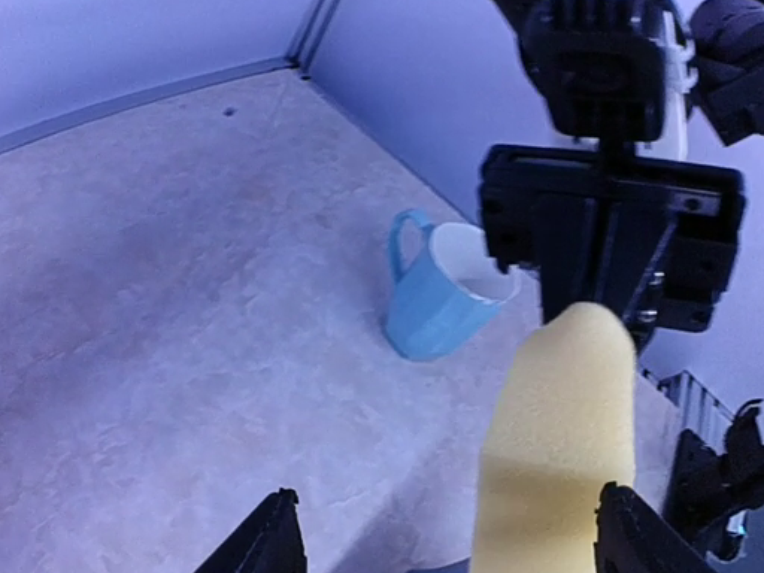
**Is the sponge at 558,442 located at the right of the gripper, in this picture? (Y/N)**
Y

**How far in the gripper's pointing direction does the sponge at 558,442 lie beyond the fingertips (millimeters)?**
18 mm

